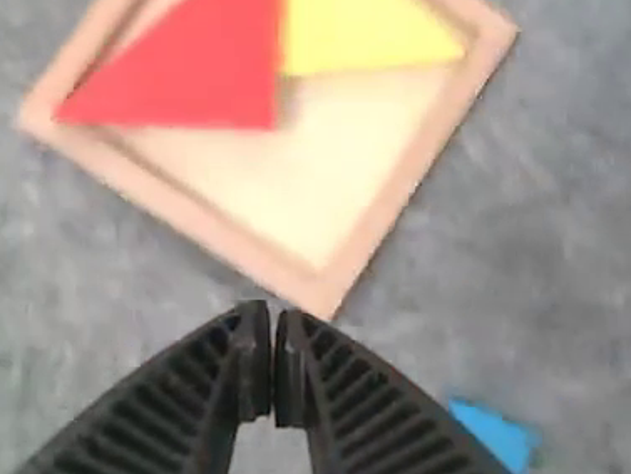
If I'm looking through this camera, how far away is the spot at pixel (216, 67)? I need it in millimetres. I'd estimate 251 mm.
If I'm looking through this camera, how far away is the spot at pixel (528, 134)? I need it in millimetres. I'd estimate 272 mm.
If I'm looking through this camera, how far away is the spot at pixel (543, 114)? I need it in millimetres. I'd estimate 272 mm.
If I'm looking through this camera, how far away is the spot at pixel (486, 216)? I need it in millimetres. I'd estimate 271 mm.
